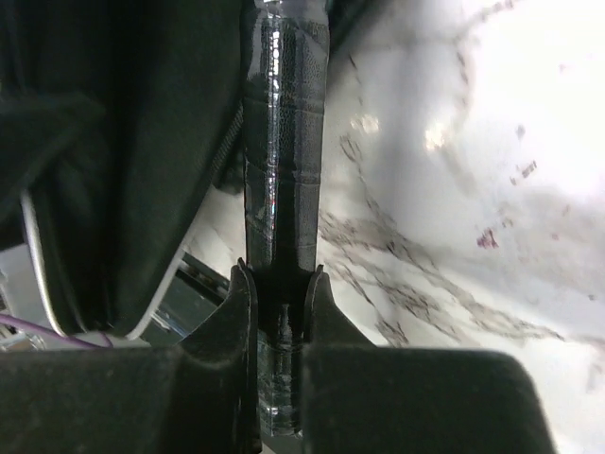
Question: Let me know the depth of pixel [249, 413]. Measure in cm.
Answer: The depth is 7.4 cm.

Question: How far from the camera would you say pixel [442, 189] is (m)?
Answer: Its depth is about 0.149 m.

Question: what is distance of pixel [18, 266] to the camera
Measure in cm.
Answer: Looks like 56.6 cm.

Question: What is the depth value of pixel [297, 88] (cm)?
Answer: Looks like 10.3 cm.

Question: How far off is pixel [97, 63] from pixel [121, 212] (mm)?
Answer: Best guess: 72 mm.

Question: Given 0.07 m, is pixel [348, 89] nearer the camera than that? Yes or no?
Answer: No.

